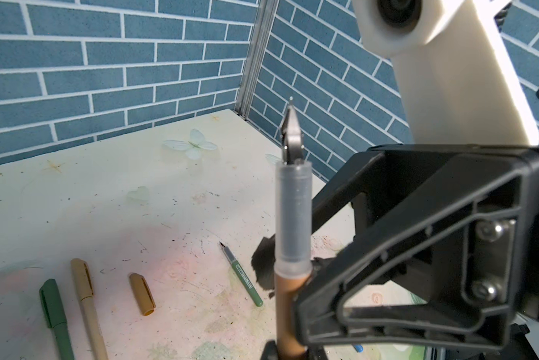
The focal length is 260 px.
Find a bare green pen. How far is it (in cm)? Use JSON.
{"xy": [244, 279], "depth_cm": 41.8}
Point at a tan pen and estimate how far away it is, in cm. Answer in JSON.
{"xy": [81, 272], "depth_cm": 33.7}
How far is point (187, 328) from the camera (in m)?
0.349
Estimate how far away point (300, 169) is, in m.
0.076
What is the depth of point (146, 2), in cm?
43.7
